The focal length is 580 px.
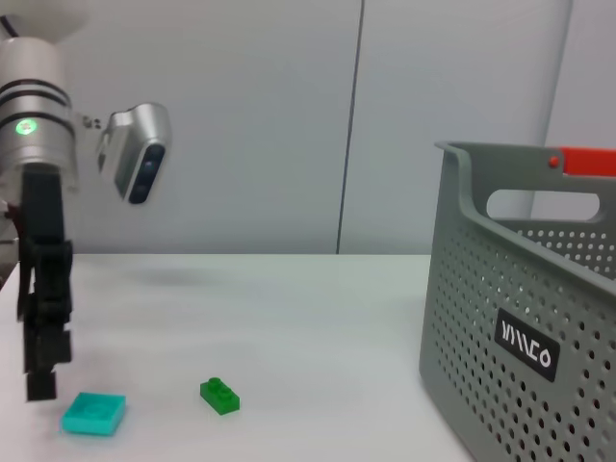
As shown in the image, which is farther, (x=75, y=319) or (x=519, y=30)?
(x=519, y=30)

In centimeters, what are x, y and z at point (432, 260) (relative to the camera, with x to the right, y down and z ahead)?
(9.2, 2.0, 45.3)

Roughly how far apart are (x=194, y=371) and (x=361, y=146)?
44.2 centimetres

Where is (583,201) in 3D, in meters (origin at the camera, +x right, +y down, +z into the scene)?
(0.358, -0.044, 0.780)

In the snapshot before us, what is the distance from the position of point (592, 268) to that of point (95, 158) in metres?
0.581

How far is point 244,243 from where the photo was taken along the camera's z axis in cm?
82.5

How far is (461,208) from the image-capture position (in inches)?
15.15

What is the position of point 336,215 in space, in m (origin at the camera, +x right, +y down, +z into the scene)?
(0.033, -0.028, 0.837)

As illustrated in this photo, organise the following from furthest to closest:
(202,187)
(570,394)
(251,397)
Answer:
(202,187) → (251,397) → (570,394)

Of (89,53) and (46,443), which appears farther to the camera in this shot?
(89,53)

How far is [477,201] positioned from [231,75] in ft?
1.329

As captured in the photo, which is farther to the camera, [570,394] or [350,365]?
[350,365]

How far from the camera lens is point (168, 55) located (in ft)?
2.410

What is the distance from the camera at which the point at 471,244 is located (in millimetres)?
387

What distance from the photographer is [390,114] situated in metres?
0.803

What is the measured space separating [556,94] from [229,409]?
2.020 feet

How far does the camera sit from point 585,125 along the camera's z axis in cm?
72.1

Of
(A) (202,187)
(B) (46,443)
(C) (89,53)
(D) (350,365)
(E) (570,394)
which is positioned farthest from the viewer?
(A) (202,187)

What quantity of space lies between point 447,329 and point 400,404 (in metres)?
0.074

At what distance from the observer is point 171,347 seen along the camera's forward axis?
50.6cm

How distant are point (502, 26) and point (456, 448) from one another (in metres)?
0.588

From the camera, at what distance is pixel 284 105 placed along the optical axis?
779mm

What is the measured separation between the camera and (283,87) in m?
0.771
